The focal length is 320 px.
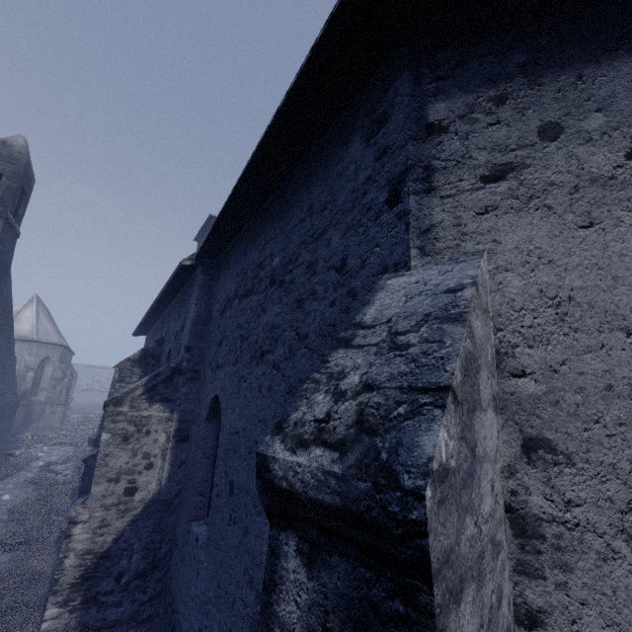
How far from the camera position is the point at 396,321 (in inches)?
64.8

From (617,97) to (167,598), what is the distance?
8772mm

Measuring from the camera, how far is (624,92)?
205 centimetres

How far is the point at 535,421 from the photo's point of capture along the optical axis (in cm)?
174

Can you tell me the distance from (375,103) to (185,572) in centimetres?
704

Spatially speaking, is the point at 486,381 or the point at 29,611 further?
the point at 29,611

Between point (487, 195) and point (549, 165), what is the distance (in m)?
0.41

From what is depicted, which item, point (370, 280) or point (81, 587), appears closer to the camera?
point (370, 280)

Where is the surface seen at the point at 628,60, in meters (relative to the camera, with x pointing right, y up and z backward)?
(2.07, 1.69, -2.10)

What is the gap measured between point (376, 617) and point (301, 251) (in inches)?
129

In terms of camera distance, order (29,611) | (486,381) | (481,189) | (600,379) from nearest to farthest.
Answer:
(486,381) < (600,379) < (481,189) < (29,611)

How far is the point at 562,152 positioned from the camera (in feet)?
6.81

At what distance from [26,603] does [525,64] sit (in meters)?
10.6

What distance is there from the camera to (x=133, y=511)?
592 centimetres

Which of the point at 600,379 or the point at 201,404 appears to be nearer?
the point at 600,379

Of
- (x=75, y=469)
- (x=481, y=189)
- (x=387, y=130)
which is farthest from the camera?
(x=75, y=469)

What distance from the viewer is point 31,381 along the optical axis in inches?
1040

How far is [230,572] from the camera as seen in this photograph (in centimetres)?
369

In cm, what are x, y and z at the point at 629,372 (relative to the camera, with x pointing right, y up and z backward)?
(166, -30, -167)

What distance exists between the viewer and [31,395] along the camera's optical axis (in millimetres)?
27719

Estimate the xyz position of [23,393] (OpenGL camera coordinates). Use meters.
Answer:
(-24.03, -6.36, -25.94)

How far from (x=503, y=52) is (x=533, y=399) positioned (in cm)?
256

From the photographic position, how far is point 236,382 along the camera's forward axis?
4.76 m
